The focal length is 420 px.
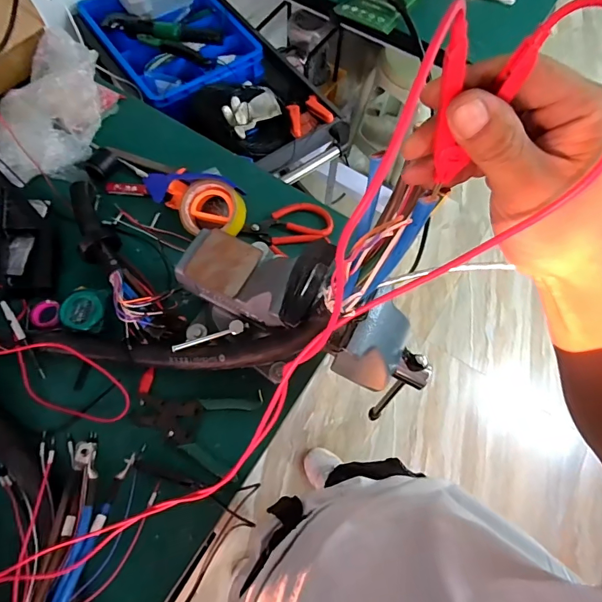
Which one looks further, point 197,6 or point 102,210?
point 197,6

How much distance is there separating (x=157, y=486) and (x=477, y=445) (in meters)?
1.157

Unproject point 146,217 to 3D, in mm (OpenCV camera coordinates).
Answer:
(-260, -140, 690)

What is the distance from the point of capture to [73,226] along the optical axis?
0.664 metres

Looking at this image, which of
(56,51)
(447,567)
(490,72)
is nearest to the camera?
(490,72)

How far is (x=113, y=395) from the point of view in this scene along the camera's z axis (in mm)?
575

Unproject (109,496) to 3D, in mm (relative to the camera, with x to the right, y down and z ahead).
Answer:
(-226, 231, 499)

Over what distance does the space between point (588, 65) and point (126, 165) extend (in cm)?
245.2

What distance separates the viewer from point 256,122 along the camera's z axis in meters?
0.934

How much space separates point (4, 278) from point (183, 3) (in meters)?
0.844

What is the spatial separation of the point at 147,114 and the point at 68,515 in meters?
0.665

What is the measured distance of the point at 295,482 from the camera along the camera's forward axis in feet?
4.293

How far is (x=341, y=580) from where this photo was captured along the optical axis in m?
0.301

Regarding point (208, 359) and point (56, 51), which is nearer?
point (208, 359)

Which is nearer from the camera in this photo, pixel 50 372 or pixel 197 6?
pixel 50 372

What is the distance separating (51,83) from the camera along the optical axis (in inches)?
27.04

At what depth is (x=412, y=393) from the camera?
1.422 m

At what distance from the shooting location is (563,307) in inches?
9.60

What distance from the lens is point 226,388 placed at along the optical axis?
23.00 inches

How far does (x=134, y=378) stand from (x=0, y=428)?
0.168m

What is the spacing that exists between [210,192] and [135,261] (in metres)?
0.159

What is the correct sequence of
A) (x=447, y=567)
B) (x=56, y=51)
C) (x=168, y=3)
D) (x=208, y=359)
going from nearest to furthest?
(x=447, y=567)
(x=208, y=359)
(x=56, y=51)
(x=168, y=3)

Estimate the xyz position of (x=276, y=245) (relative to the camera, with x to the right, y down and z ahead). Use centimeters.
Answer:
(-4.0, -9.0, 66.7)
